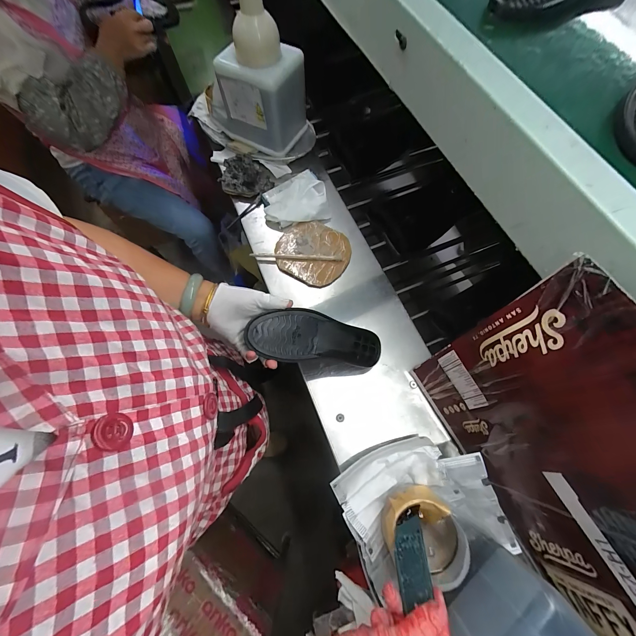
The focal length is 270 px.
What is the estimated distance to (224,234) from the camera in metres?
0.977

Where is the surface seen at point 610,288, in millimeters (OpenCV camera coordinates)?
(226, -23, 211)

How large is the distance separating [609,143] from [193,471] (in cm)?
47.6

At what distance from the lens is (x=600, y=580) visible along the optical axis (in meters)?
0.290

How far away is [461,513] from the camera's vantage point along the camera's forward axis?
1.323 ft

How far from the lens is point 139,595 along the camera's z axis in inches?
6.49

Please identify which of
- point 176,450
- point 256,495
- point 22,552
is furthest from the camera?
point 256,495

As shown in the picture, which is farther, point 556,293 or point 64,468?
point 556,293

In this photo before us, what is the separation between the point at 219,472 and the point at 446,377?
34.7cm

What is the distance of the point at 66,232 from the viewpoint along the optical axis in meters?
0.202

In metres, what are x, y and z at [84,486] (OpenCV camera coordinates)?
(-0.140, 0.100, 0.163)

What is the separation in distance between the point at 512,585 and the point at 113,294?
0.461 meters

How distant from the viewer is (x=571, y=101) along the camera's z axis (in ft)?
0.907

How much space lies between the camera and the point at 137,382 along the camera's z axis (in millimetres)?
199

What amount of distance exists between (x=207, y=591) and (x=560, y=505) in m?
0.675

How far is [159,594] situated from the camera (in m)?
0.174

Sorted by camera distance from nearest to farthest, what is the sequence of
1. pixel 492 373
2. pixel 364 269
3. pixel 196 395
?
pixel 196 395
pixel 492 373
pixel 364 269

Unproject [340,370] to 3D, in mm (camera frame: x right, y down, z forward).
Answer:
(43, 98, 512)

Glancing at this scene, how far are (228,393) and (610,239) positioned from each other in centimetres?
41.9

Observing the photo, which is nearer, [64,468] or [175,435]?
[64,468]

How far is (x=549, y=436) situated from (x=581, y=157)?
273 mm

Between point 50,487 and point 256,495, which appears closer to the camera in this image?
point 50,487

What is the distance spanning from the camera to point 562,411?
27.0 centimetres
